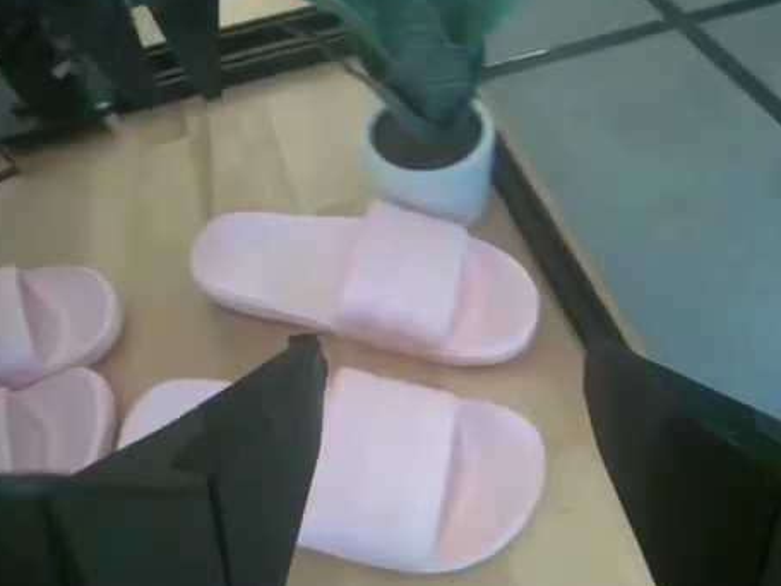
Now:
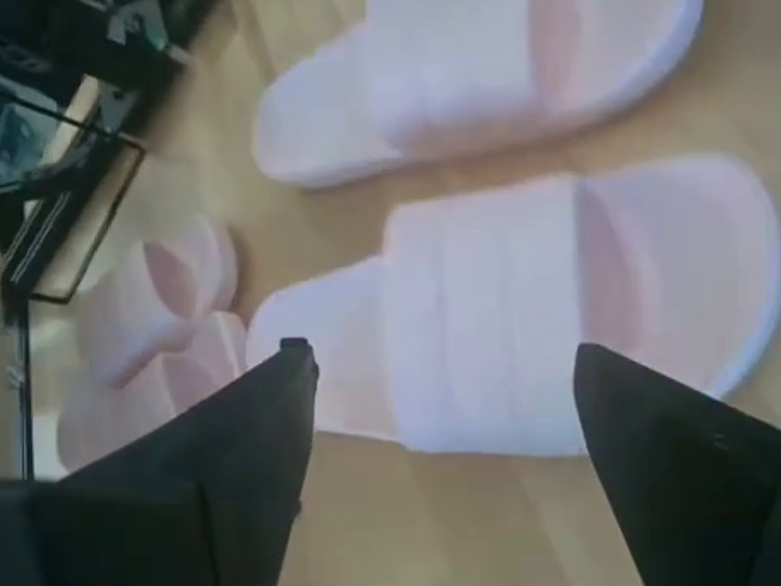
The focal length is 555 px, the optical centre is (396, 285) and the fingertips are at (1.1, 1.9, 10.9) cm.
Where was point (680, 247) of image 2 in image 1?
[492, 460]
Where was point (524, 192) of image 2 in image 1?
[428, 396]
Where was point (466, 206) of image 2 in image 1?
[392, 389]
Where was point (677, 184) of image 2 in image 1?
[500, 423]
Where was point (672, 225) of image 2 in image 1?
[491, 446]
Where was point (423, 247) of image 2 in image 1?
[360, 405]
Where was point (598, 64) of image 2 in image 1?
[477, 333]
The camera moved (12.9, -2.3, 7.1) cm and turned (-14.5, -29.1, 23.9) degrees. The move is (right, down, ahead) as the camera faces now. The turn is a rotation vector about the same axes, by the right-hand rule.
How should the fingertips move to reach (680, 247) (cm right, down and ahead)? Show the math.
In image 1: (492, 460)
Lens distortion: small
Corrected for the turn = (492, 460) rotated by (14.5, 29.1, -23.9) degrees = (879, 208)
Parallax in x = 879 - 680 = 199 px
Pixels from centre = 879 - 396 = 483 px
Depth = (focal length * move right - pixels from centre * move ahead) / parallax = (555 * 12.9 - 483 * 7.1) / 199 = (7159.5 - 3429.3) / 199 = 3730.2 / 199 = 18.7 cm
Right of the camera = (x - centre x) * depth / focal length = (680 - 396) * 18.7 / 555 = 9.6 cm
Down from the camera = (y - centre y) * depth / focal length = (247 - 285) * 18.7 / 555 = -1.3 cm
From the fingertips = (right, down, depth) - fingertips = (9.6, -1.3, 18.7) - (1.1, 1.9, 10.9) = (8.5, -3.2, 7.8) cm
Would the fingertips close on that exact spot? no
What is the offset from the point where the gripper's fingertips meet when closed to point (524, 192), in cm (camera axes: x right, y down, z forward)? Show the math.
In image 1: (428, 396)
Lens distortion: small
Corrected for the turn = (428, 396) rotated by (14.5, 29.1, -23.9) degrees = (759, 169)
Parallax in x = 759 - 524 = 235 px
Pixels from centre = 759 - 396 = 363 px
Depth = (focal length * move right - pixels from centre * move ahead) / parallax = (555 * 12.9 - 363 * 7.1) / 235 = (7159.5 - 2577.3) / 235 = 4582.2 / 235 = 19.5 cm
Right of the camera = (x - centre x) * depth / focal length = (524 - 396) * 19.5 / 555 = 4.5 cm
Down from the camera = (y - centre y) * depth / focal length = (192 - 285) * 19.5 / 555 = -3.3 cm
From the fingertips = (right, down, depth) - fingertips = (4.5, -3.3, 19.5) - (1.1, 1.9, 10.9) = (3.4, -5.2, 8.6) cm
Would the fingertips close on that exact spot? no
